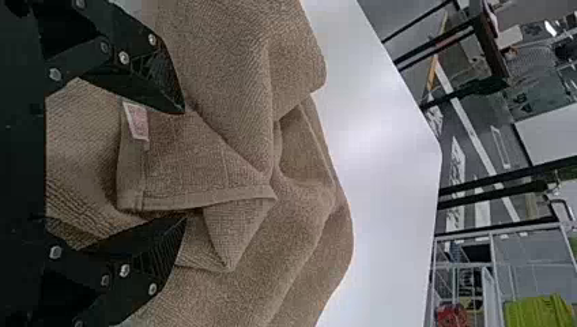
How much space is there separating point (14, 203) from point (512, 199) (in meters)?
7.340

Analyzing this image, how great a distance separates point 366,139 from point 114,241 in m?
0.386

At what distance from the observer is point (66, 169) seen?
0.540ft

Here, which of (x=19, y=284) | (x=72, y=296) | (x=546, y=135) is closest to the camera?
(x=19, y=284)

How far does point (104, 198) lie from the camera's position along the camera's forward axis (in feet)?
0.567

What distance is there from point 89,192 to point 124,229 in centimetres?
2.9

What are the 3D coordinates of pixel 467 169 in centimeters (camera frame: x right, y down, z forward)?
(244.8, 10.3, 411.9)

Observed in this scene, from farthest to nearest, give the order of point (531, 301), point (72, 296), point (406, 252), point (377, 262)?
1. point (531, 301)
2. point (406, 252)
3. point (377, 262)
4. point (72, 296)

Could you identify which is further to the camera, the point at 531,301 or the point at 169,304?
the point at 531,301

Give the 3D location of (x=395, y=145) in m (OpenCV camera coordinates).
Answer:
(0.185, -0.031, 0.534)

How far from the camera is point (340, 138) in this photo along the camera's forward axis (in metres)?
0.408

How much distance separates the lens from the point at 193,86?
212 millimetres

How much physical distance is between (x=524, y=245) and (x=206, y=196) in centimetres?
223.2

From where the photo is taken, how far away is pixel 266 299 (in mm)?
206

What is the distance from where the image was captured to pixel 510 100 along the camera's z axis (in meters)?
9.202

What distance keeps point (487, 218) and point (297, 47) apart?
4942mm

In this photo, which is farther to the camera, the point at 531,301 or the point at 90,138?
the point at 531,301

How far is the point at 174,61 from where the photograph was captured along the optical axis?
0.214 metres

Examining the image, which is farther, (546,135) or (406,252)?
(546,135)

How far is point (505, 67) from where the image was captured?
1.438 meters

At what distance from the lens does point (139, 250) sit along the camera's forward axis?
138 mm

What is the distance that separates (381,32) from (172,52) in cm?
348.8

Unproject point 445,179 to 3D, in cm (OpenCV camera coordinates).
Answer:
(171.7, 19.0, 330.6)
